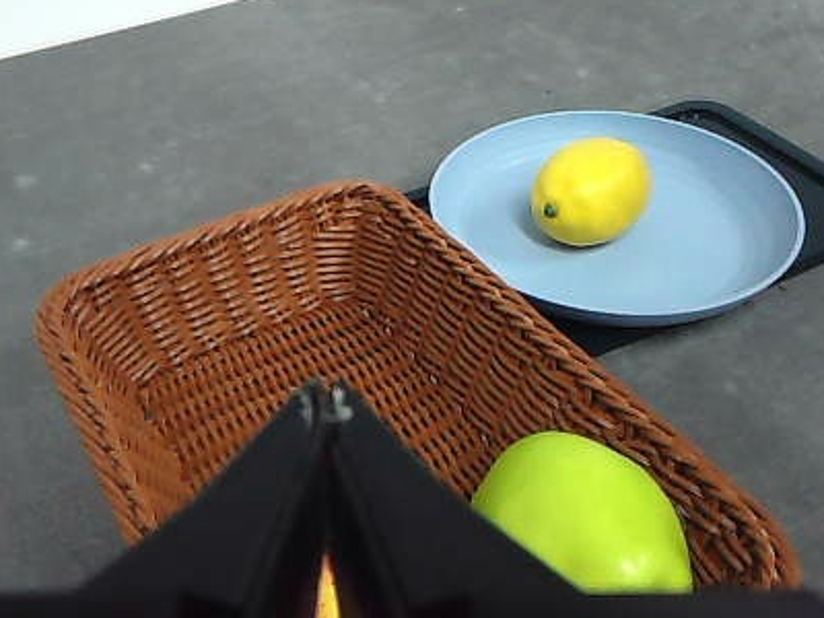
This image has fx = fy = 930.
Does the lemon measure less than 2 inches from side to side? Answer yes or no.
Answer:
no
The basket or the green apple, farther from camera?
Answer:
the basket
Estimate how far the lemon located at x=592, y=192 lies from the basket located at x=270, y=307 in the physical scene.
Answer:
7.2 inches
